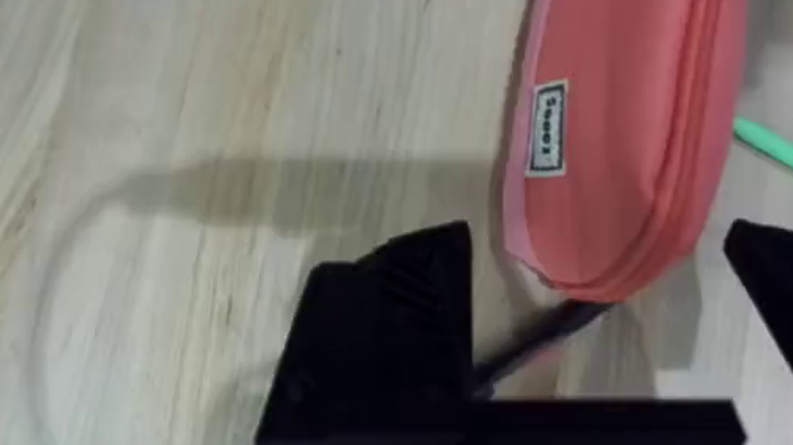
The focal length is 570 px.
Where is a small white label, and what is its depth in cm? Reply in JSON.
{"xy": [545, 166], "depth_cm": 22.5}
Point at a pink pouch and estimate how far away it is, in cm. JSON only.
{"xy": [634, 56], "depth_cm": 19.5}
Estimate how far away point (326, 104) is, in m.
0.253
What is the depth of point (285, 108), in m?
0.250
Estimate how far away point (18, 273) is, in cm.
22.7
